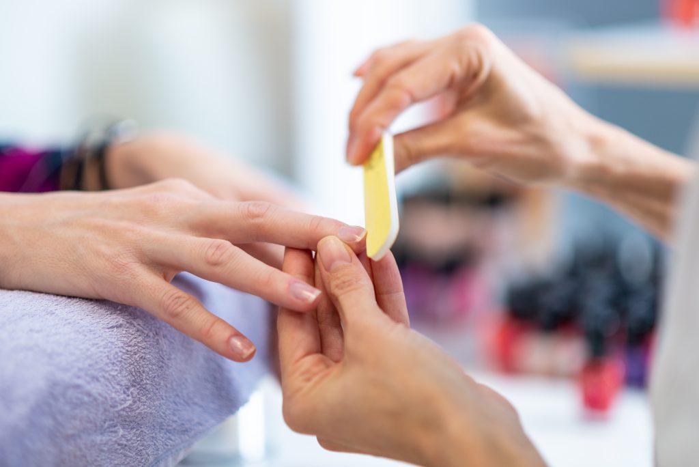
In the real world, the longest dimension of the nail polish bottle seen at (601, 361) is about eight centimetres.
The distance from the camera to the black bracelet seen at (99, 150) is sixty-six centimetres.
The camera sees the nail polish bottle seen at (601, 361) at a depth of seventy-five centimetres.
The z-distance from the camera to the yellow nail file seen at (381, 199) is forty-nine centimetres.
